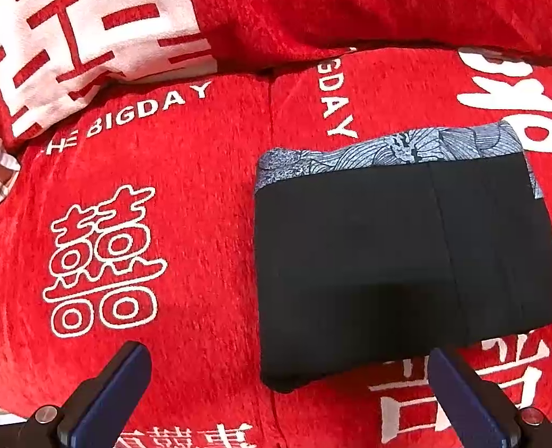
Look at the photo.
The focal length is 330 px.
how far away is the red sofa seat seen at column 188, row 236 from the camera in this shot
Report lengths in cm. Answer in a sentence.
The distance from the camera to the red sofa seat seen at column 188, row 236 is 36.2 cm.
how far away is the black pants seen at column 403, row 257 from the camera in this shot
Report lengths in cm. Answer in a sentence.
The distance from the camera to the black pants seen at column 403, row 257 is 24.8 cm.
how far away is the point at column 186, row 417 from the camera in this shot
Report lengths in cm. Answer in a sentence.
The distance from the camera to the point at column 186, row 417 is 32.1 cm.
how far away is the point at column 158, row 259 from the camera in this shot
Report lengths in cm. Answer in a sentence.
The distance from the camera to the point at column 158, row 259 is 35.4 cm.
how far away is the point at column 471, row 305 from the camera in this shot
Report lengths in cm. Answer in a sentence.
The distance from the camera to the point at column 471, row 305 is 22.7 cm.
how far away is the point at column 30, row 320 from the camera in this shot
Report lengths in cm. Answer in a sentence.
The distance from the camera to the point at column 30, row 320 is 35.4 cm.
